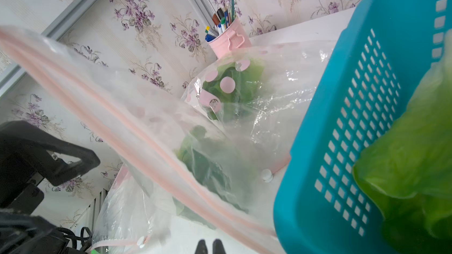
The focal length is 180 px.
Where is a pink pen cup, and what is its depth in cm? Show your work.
Pixel: (233, 40)
Edges: (212, 48), (244, 31)
Size in pixels = √((244 − 212)² + (48 − 31)²) = 36 px
Actual size ≈ 8.6 cm
Depth = focal length × actual size ÷ size in pixels = 180 × 8.6 ÷ 36 = 43.0 cm
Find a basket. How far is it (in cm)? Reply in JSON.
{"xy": [390, 43], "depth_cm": 18.5}
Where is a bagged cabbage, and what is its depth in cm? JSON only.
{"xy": [410, 169], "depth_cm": 10.9}
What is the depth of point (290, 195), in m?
0.115
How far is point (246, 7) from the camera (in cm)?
58.0
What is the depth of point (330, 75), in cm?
15.3
